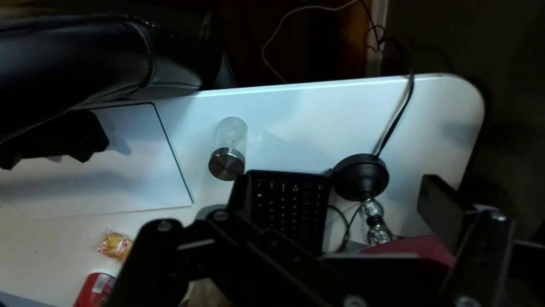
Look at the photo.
Input: What's the camera's distance to the silver lid (centimetres)?
Output: ~37.7 cm.
Input: is there a white table here
Yes or no?
Output: Yes.
Input: Is it the spot at (462, 235) or the red can that's farther from the camera?
Output: The red can.
